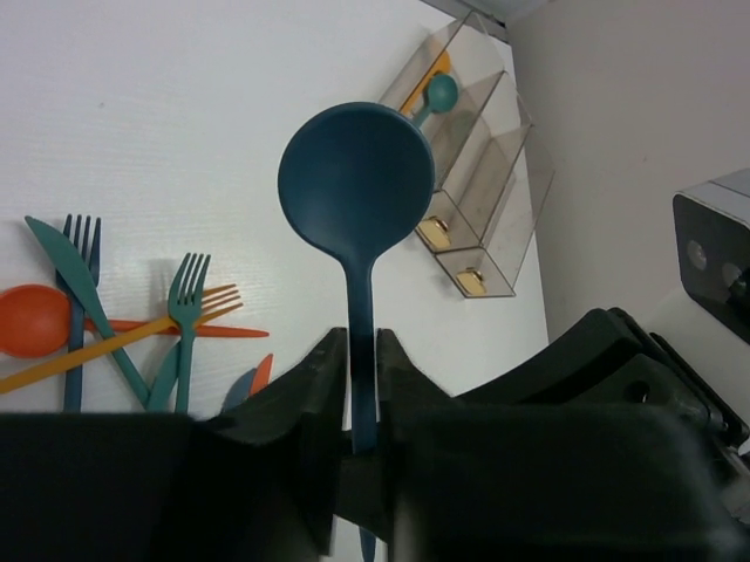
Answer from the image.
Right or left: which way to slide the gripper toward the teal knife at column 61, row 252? Confirmed: left.
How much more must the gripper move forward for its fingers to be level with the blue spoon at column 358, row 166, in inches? About 1.0 inches.
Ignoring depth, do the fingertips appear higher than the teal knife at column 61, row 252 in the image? No.
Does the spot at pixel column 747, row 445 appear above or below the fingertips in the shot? In the shot, the spot at pixel column 747, row 445 is below the fingertips.
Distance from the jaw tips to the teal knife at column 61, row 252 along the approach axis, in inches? 3.8 inches from the fingertips.
